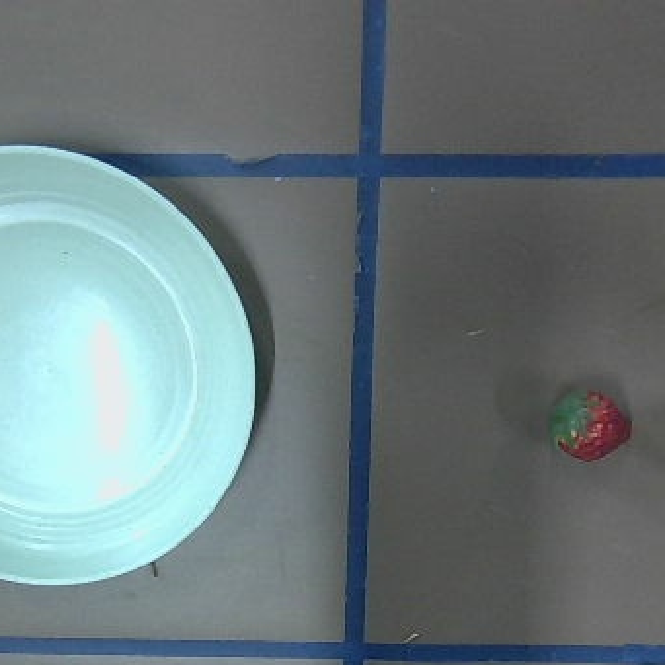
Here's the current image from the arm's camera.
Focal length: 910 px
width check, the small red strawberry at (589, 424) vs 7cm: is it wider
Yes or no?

No.

